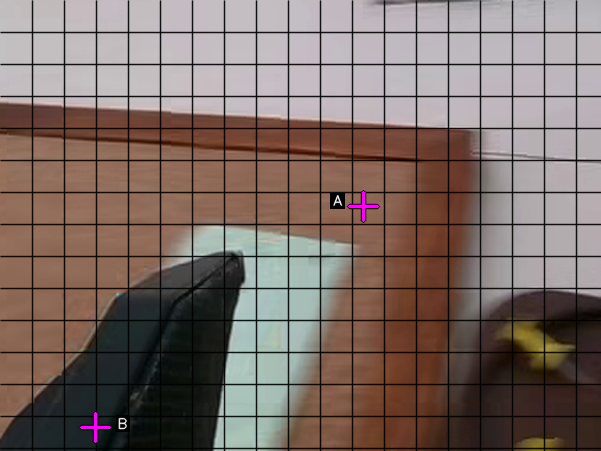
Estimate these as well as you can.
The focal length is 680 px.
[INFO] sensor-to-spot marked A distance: 22 centimetres
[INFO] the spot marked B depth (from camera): 6 centimetres
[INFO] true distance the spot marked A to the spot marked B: 16 centimetres
